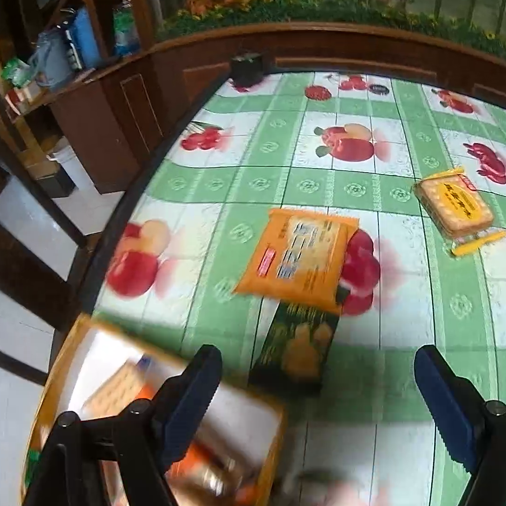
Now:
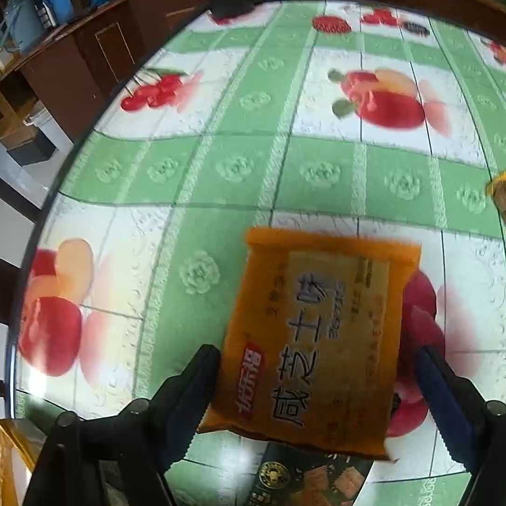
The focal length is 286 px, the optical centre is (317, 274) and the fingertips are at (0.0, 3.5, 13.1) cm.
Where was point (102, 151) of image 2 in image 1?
[172, 172]
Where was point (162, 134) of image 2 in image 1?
[211, 165]
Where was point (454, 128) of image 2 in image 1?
[393, 157]
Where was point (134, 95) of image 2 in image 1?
[188, 139]
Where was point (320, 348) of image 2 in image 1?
[303, 251]
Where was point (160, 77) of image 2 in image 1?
[204, 129]
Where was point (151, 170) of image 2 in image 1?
[207, 184]
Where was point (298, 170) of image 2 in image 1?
[295, 185]
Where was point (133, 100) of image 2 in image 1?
[188, 142]
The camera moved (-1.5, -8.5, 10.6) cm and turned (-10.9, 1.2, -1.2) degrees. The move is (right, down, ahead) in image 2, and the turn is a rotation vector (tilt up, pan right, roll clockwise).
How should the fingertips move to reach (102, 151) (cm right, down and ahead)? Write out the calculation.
Same point in image 1: (172, 172)
Lens distortion: too large to triangulate
Estimated depth ≈ 15.3 cm
Right of the camera ≈ -15.9 cm
Down from the camera ≈ -9.1 cm
Offset = (right, down, depth) - fingertips = (-15.9, -9.1, 15.3) - (0.0, 3.5, 13.1) = (-15.9, -12.6, 2.2) cm
Would the fingertips close on that exact spot? no
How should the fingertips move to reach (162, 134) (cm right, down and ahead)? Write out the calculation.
Same point in image 1: (211, 165)
Lens distortion: too large to triangulate
Estimated depth ≈ 16.5 cm
Right of the camera ≈ -11.1 cm
Down from the camera ≈ -10.0 cm
Offset = (right, down, depth) - fingertips = (-11.1, -10.0, 16.5) - (0.0, 3.5, 13.1) = (-11.1, -13.5, 3.4) cm
Would the fingertips close on that exact spot? no
